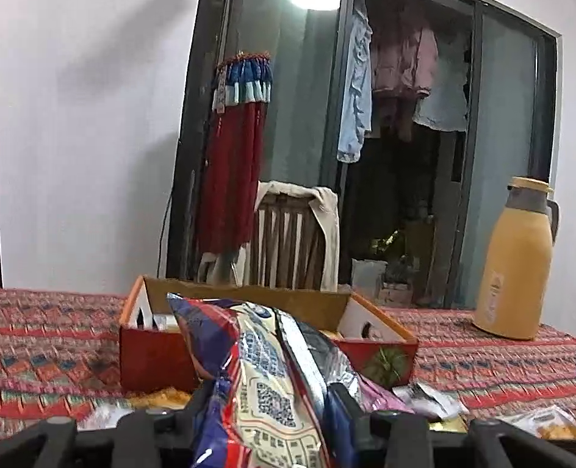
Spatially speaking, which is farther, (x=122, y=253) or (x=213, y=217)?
(x=122, y=253)

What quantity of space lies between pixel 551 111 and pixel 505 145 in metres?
0.49

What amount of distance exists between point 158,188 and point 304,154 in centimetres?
75.9

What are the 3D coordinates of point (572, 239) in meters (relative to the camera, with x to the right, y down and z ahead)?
(1.949, -0.008, 2.682)

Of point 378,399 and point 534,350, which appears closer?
point 378,399

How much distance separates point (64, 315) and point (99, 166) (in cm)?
143.5

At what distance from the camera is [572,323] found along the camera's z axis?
266.9cm

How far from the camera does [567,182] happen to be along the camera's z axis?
264.1 centimetres

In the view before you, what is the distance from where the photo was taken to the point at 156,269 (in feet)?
6.67

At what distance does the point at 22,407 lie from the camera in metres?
0.35

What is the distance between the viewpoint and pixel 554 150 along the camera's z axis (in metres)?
2.60

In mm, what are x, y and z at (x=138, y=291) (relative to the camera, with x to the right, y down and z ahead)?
(-194, 73, 566)

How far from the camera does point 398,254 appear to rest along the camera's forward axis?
422.8 cm

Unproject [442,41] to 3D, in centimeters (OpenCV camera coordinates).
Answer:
(109.2, -138.4, 291.0)

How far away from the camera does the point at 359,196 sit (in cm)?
395.9

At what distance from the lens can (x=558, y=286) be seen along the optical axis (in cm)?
268.6

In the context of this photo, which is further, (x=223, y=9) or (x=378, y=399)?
(x=223, y=9)

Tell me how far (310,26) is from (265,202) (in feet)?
3.52

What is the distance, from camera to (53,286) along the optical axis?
6.120 feet

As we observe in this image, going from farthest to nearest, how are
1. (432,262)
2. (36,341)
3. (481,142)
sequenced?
(432,262) → (481,142) → (36,341)

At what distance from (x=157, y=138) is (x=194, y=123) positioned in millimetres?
201

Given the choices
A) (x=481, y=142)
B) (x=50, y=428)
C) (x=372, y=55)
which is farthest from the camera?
(x=372, y=55)

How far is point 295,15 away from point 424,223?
8.157ft
